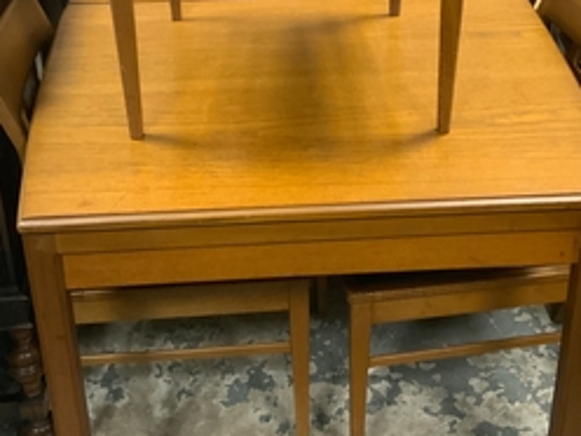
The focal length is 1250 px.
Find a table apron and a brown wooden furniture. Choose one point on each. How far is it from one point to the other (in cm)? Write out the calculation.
Table apron: pixel (324, 256), depth ≈ 178.1 cm
Brown wooden furniture: pixel (310, 160), depth ≈ 178.9 cm
Offset across the image ≈ 13.8 cm
Depth offset = 178.9 - 178.1 = 0.8 cm
Straight-line distance = √(offset across the image² + depth offset²) = √(13.8² + 0.8²) = 13.8 cm
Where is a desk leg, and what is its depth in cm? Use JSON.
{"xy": [575, 380], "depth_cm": 188.4}
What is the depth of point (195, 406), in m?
2.345
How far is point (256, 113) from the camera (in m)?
1.889
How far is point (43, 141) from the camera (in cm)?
184.0
